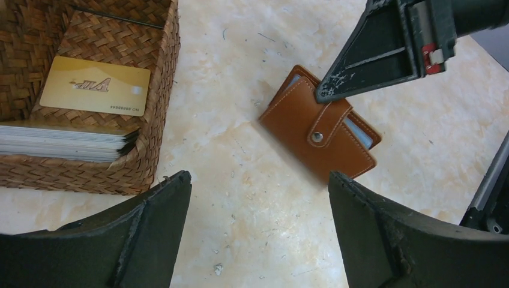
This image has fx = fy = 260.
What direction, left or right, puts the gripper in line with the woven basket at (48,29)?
In this image, the woven basket at (48,29) sits on the gripper's left.
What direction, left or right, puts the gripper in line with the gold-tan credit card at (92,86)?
In this image, the gold-tan credit card at (92,86) sits on the gripper's left.
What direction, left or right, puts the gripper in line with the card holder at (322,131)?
In this image, the card holder at (322,131) sits on the gripper's right.
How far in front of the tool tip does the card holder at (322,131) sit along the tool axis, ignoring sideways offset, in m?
The axial distance from the jaws to the card holder at (322,131) is 0.079 metres.
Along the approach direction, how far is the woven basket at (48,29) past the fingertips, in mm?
Moving straight along its axis, the tool tip reaches the level of the woven basket at (48,29) after 142 millimetres.
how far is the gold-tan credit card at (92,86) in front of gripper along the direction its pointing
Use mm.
Along where the gripper points, the separation between its tips and the gold-tan credit card at (92,86) is 117 millimetres.
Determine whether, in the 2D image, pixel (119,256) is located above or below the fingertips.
In the 2D image, pixel (119,256) is below the fingertips.
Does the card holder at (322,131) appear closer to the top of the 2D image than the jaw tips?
Yes.
